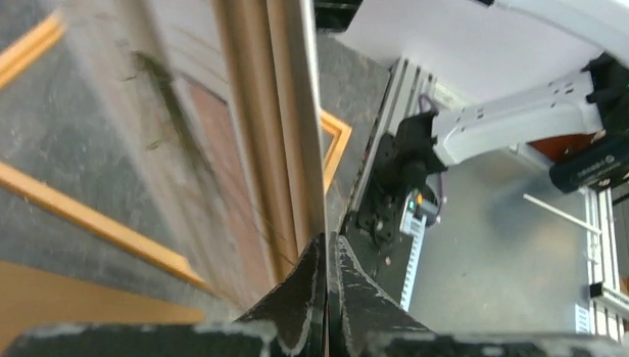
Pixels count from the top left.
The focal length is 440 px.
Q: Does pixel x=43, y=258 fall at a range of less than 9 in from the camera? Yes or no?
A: no
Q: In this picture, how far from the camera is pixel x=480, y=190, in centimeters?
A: Around 81.2 cm.
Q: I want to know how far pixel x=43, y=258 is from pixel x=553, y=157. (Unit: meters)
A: Around 0.945 m.
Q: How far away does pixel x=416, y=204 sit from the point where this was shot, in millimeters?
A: 725 mm.
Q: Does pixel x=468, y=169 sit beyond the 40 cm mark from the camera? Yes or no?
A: yes
